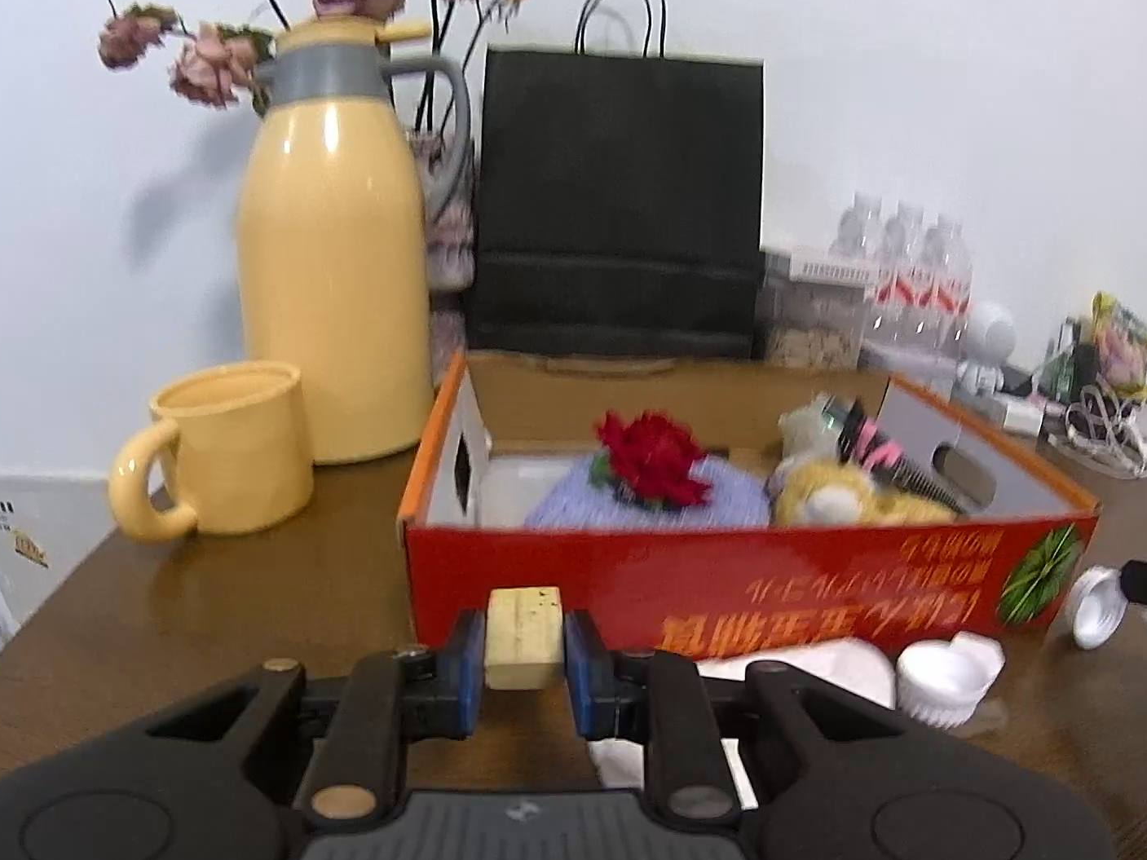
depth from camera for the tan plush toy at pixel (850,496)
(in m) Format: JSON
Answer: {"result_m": 0.247}
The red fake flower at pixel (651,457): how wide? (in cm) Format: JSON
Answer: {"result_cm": 4.5}
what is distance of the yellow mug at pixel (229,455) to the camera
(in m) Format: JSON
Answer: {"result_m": 0.304}
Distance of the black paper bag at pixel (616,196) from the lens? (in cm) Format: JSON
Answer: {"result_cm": 49.0}
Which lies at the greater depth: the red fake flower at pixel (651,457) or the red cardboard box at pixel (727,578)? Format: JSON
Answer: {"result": "red fake flower"}
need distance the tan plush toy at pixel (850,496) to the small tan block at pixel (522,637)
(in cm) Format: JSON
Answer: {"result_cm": 18.5}
